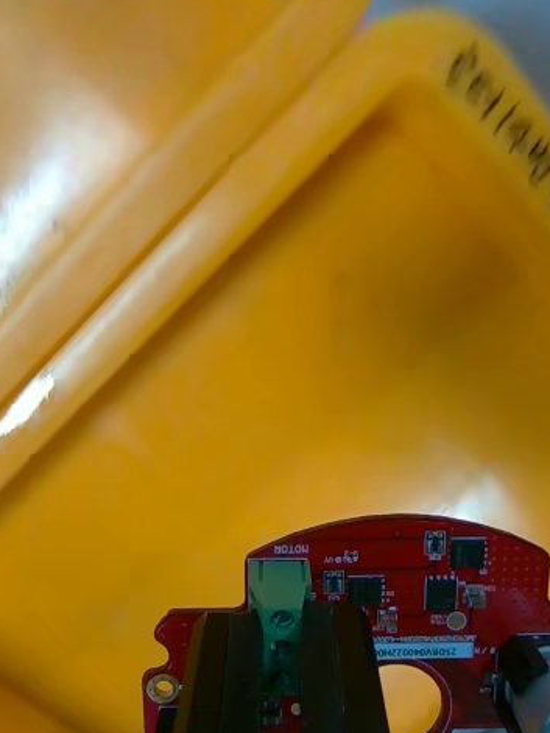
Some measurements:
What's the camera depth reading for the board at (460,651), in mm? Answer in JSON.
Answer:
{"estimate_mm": 124}
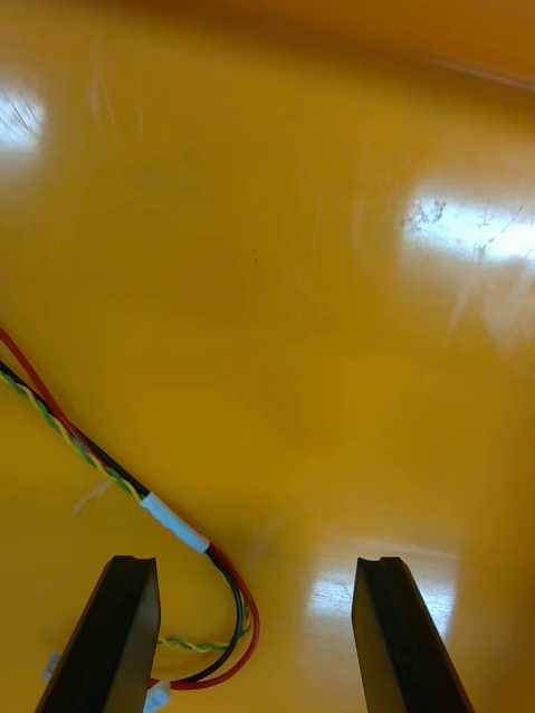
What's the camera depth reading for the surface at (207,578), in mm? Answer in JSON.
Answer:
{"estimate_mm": 137}
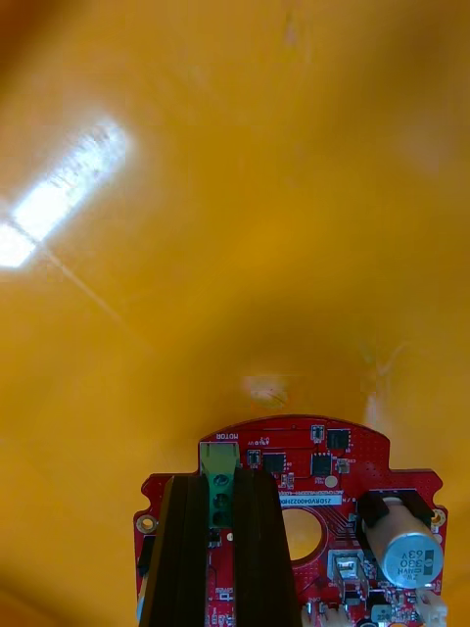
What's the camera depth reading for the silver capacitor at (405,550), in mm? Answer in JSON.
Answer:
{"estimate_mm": 105}
